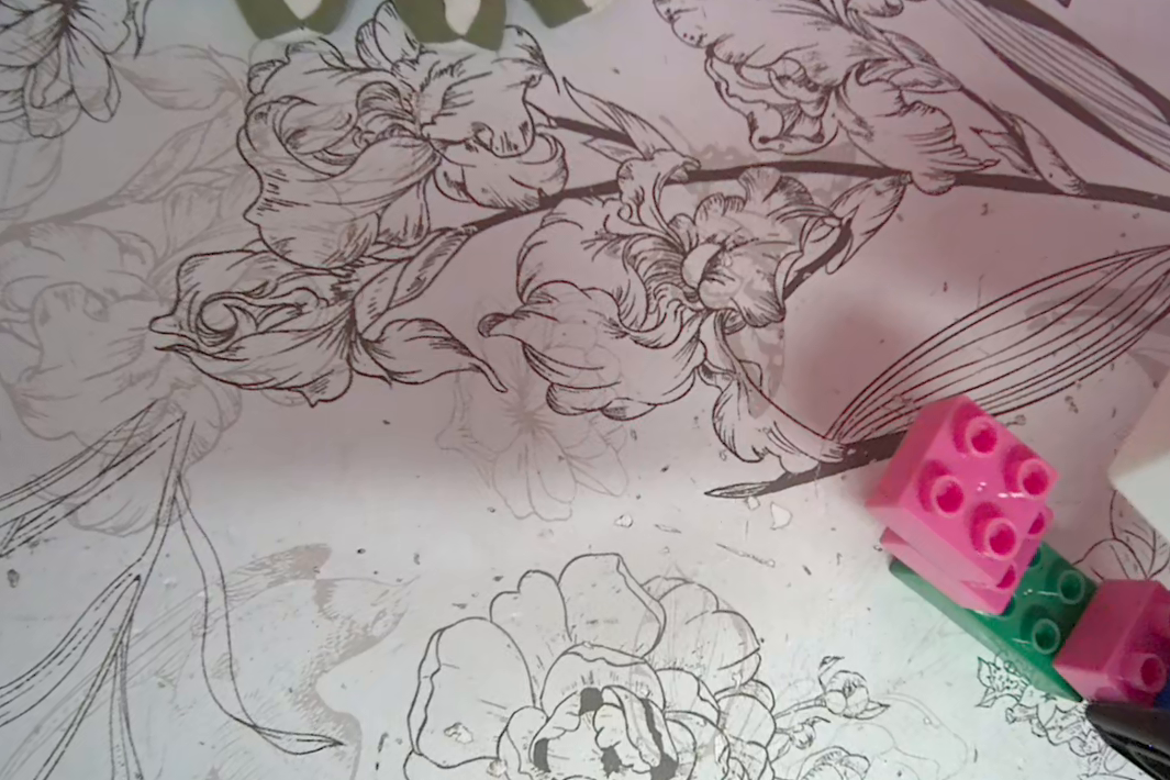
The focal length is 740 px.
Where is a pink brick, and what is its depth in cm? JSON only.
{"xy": [1127, 639], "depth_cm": 19.8}
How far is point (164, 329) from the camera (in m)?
0.199
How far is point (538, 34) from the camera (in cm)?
22.6
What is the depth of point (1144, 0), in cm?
27.2
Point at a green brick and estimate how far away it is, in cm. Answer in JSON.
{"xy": [1025, 635], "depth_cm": 21.4}
